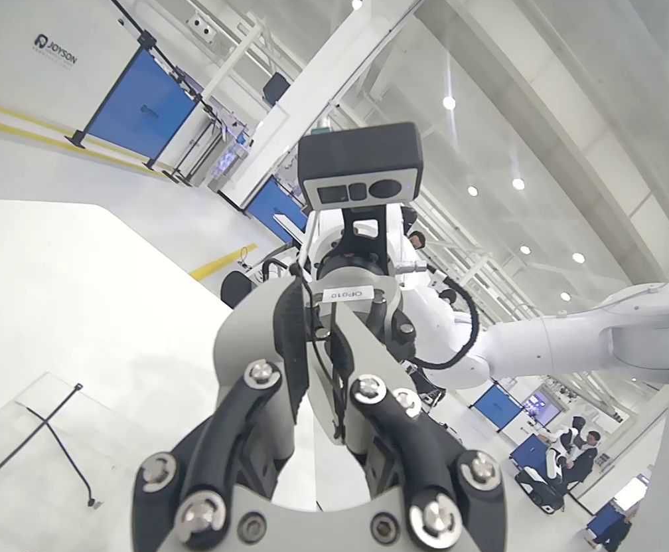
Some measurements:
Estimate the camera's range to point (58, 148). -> 2.259 m
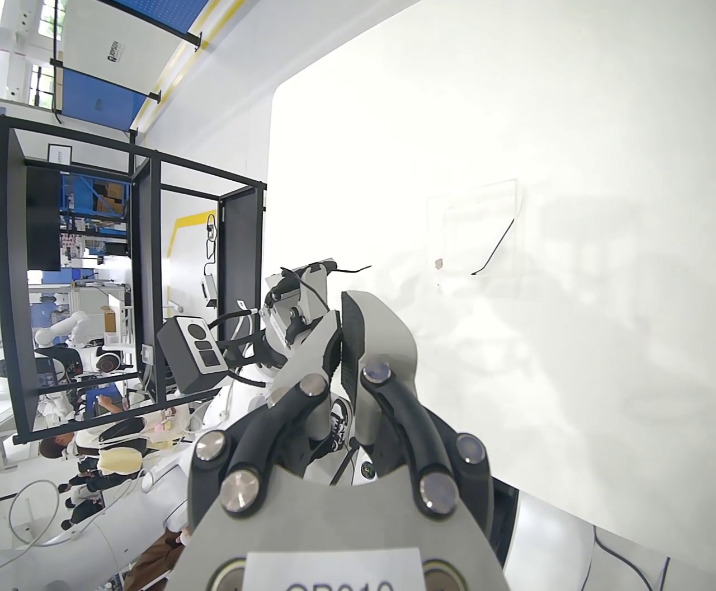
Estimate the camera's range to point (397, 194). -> 0.388 m
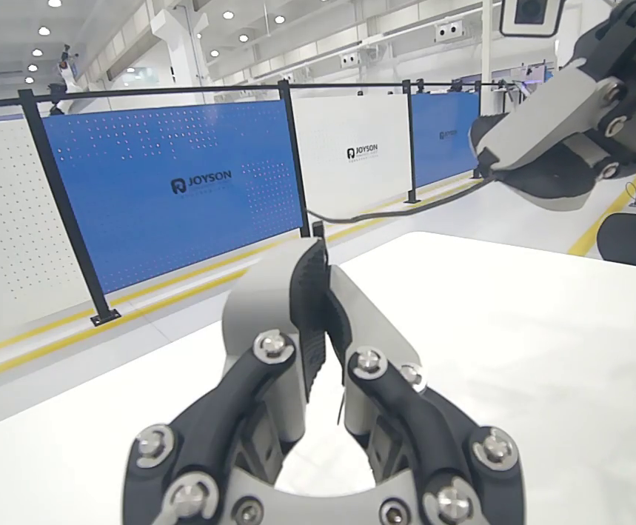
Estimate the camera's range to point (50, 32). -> 5.191 m
